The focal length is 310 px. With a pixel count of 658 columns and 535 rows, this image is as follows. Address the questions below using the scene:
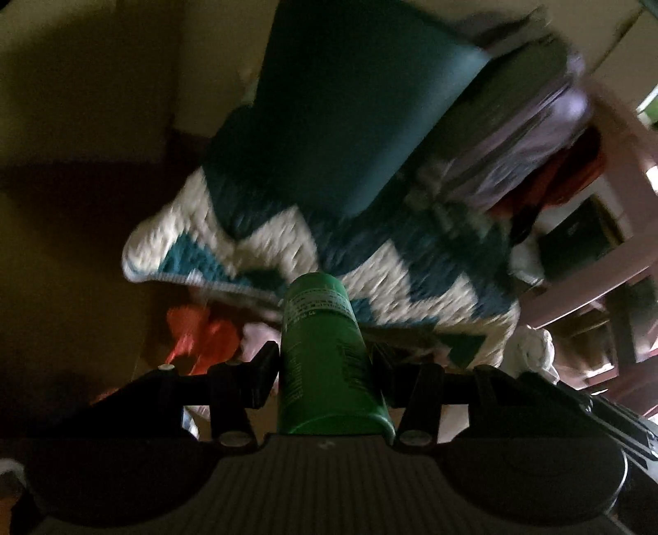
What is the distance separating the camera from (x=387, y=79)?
23.7 centimetres

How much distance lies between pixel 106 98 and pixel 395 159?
739 millimetres

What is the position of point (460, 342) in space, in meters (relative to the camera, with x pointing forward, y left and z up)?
(0.591, -0.279, -0.144)

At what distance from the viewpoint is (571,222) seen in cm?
74.4

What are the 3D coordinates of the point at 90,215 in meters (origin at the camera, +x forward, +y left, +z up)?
(0.658, 0.642, 0.156)

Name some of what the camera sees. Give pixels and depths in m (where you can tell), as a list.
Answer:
- green can (329, 354)
- red plastic bag (198, 338): 0.609 m
- white tissue (533, 350)

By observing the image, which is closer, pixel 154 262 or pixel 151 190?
pixel 154 262

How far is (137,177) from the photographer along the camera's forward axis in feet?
2.496

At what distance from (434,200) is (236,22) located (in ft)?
1.936

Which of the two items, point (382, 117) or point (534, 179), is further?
point (534, 179)

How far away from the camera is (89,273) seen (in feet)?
1.966

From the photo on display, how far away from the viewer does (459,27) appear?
0.398 metres

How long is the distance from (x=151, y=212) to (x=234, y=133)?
0.444 m

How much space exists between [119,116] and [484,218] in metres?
0.922

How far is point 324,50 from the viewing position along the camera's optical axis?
22.3 cm

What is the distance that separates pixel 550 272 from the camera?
0.802 meters

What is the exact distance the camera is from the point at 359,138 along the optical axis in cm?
30.5

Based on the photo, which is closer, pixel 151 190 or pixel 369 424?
pixel 369 424
